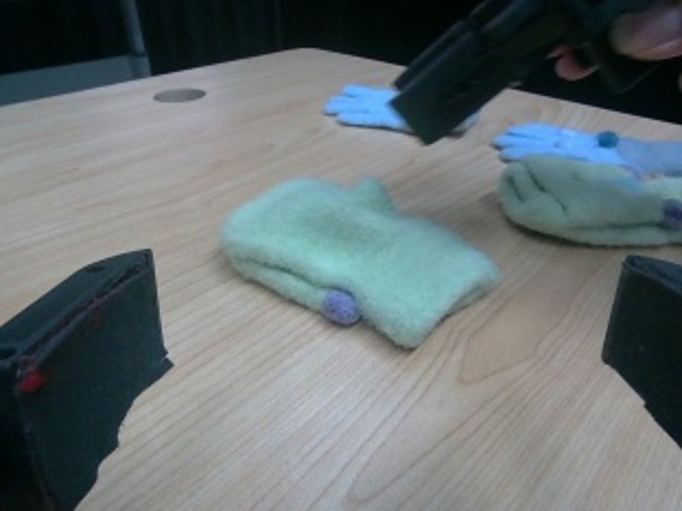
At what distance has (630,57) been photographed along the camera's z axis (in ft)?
0.527

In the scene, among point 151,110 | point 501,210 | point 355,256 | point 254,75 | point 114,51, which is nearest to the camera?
point 355,256

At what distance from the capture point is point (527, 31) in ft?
0.500

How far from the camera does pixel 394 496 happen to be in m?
0.133

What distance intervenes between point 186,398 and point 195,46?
1580 millimetres

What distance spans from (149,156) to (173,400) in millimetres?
227

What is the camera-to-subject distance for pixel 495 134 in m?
0.377

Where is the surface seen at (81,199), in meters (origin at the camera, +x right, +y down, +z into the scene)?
(-0.154, -0.033, 0.280)

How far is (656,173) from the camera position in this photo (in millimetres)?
296

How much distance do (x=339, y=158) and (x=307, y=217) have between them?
0.425 feet

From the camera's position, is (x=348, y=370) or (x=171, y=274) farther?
(x=171, y=274)

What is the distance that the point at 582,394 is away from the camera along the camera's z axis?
6.44 inches

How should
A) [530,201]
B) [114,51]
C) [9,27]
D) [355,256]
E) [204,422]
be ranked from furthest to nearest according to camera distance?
1. [114,51]
2. [9,27]
3. [530,201]
4. [355,256]
5. [204,422]

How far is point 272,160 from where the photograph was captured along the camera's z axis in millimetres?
329

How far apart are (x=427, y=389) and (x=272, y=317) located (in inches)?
2.70

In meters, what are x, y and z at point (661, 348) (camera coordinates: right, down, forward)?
(0.053, 0.015, 0.078)

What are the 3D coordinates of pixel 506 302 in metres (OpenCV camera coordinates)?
(0.071, 0.020, 0.205)

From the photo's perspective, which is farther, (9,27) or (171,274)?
(9,27)

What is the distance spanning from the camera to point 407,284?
18.7cm

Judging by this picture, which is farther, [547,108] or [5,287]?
[547,108]

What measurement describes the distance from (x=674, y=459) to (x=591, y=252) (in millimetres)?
117

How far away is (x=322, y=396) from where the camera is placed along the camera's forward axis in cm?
16.2

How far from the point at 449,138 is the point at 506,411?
25.5 cm
